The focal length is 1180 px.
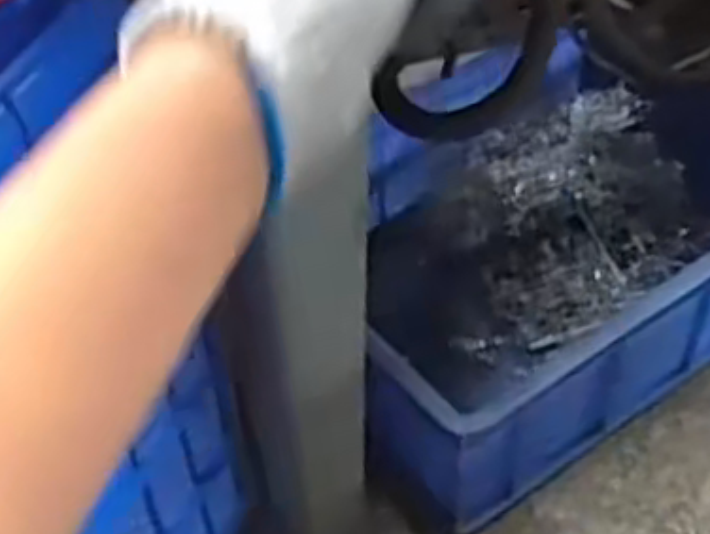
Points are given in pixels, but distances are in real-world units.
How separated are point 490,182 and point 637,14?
0.23 meters

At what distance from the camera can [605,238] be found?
1.20m

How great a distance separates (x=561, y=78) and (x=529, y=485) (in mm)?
443

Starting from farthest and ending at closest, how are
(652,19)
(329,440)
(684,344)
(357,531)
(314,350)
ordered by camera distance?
(652,19)
(684,344)
(357,531)
(329,440)
(314,350)

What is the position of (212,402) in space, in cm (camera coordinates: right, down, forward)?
(-10.5, 10.1, 87.0)

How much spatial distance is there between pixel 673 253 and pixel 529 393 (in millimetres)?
340

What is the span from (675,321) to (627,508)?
0.566ft

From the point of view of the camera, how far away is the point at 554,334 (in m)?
1.13

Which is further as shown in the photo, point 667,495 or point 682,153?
point 682,153

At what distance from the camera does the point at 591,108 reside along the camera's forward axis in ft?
3.91

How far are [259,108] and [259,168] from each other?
0.02 meters

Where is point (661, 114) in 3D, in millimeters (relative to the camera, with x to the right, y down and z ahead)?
(322, -161, 1240)

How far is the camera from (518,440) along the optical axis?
1008 mm

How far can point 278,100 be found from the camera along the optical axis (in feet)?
0.94

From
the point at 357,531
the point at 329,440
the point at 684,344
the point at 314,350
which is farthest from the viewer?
the point at 684,344

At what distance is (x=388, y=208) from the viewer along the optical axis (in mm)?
1252

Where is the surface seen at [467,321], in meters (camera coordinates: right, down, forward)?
(0.109, 0.053, 1.140)

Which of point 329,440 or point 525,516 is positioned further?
point 525,516

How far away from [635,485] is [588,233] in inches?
10.69

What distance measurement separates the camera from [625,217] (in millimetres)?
1205

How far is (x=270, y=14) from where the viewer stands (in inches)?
10.94

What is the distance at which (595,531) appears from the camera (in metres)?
1.02

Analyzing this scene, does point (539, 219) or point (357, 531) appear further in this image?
point (539, 219)
